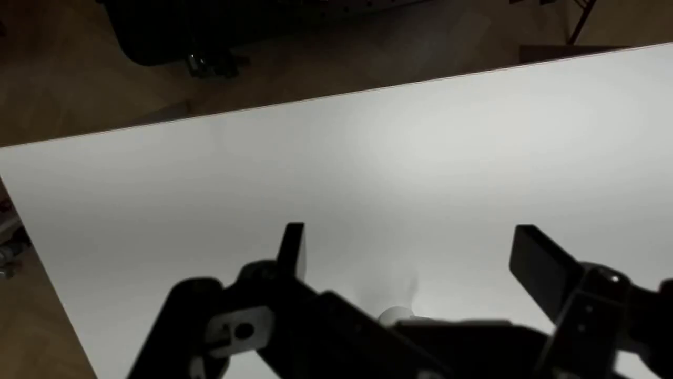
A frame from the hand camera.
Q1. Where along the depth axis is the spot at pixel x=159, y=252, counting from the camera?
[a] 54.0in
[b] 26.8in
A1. b

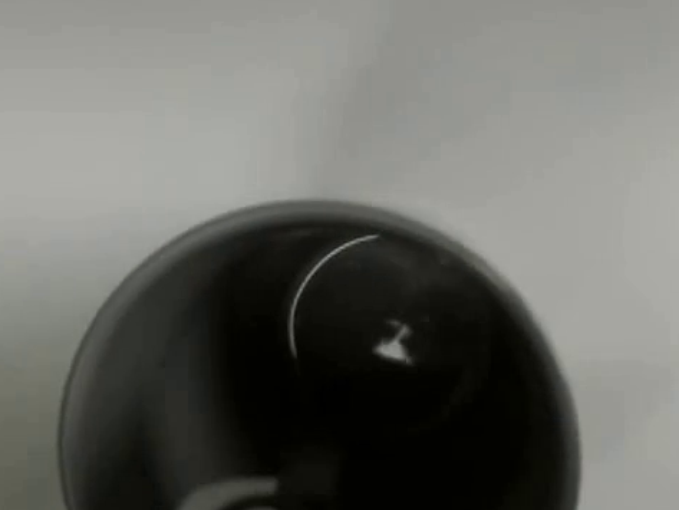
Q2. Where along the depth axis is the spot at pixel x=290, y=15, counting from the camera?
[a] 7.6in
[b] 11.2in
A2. b

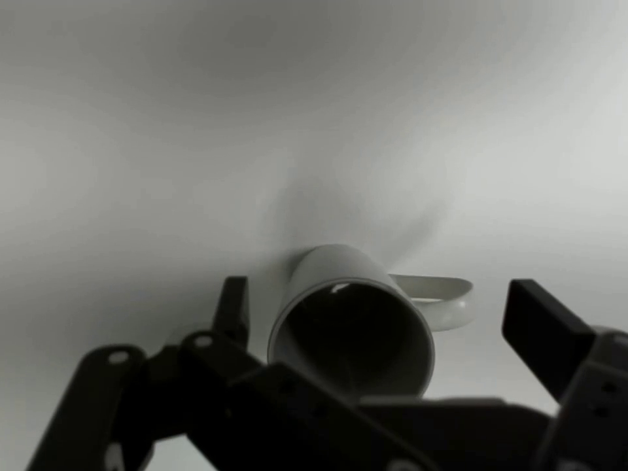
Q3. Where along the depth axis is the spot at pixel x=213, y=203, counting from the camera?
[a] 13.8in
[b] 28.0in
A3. a

